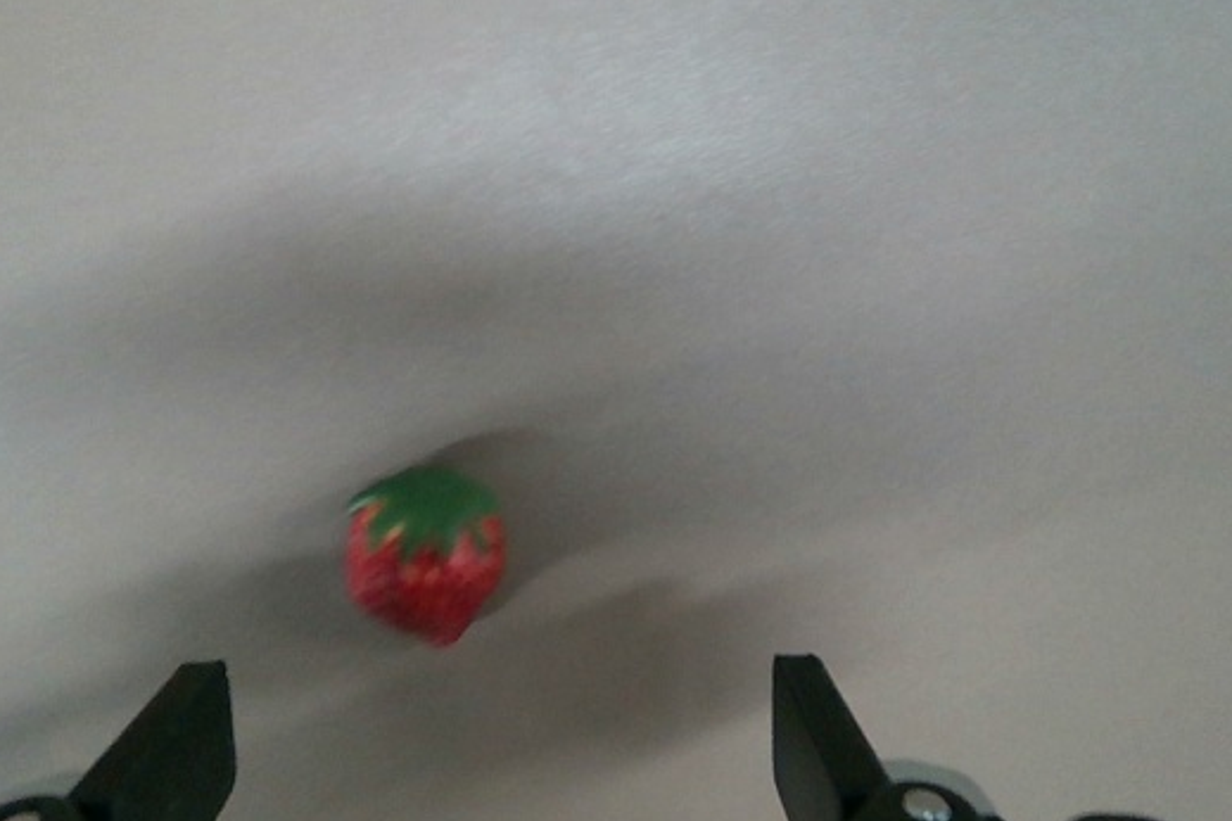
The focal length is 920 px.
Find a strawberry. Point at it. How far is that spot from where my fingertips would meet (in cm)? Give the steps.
Where the fingertips would meet: pixel (503, 674), depth ≈ 16.4 cm
Strawberry: pixel (428, 554), depth ≈ 17.3 cm
Forward = object depth - fingertip depth = 17.3 - 16.4 = 0.9 cm
Right of the fingertips ≈ -1.5 cm
Down from the fingertips ≈ -1.9 cm
Straight-line distance = √(forward² + right² + down²) = √(0.9² + (-1.5)² + (-1.9)²) = 2.6 cm
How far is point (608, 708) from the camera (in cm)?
20.0
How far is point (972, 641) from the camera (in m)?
0.20
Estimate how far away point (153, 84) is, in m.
0.18
